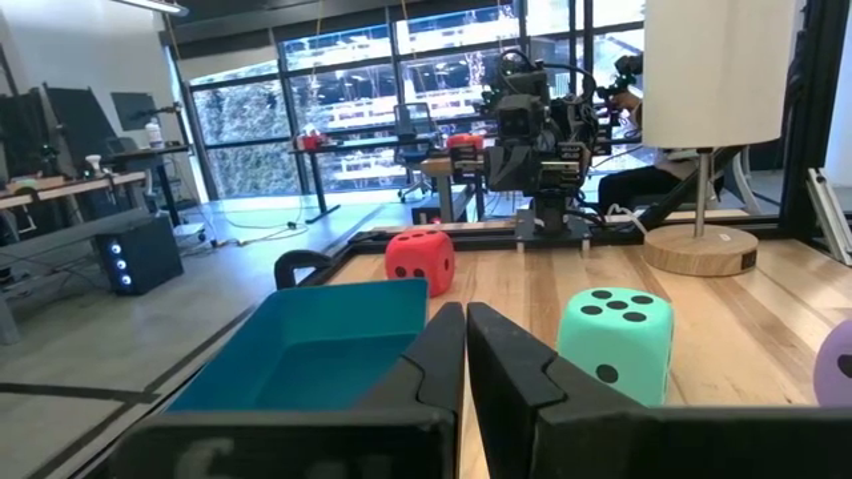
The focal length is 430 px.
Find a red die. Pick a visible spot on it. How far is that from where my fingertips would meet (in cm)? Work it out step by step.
Where the fingertips would meet: pixel (468, 319), depth ≈ 11.0 cm
Red die: pixel (422, 257), depth ≈ 58.6 cm
Forward = object depth − fingertip depth = 58.6 − 11.0 = 47.6 cm
Right of the fingertips ≈ -1.8 cm
Down from the fingertips ≈ 0.0 cm
Straight-line distance = √(forward² + right² + down²) = √(47.6² + (-1.8)² + 0.0²) = 47.6 cm
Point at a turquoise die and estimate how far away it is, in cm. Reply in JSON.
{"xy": [613, 341], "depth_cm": 32.9}
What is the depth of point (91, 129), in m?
3.41
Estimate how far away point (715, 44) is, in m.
0.49
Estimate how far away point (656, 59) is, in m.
0.54
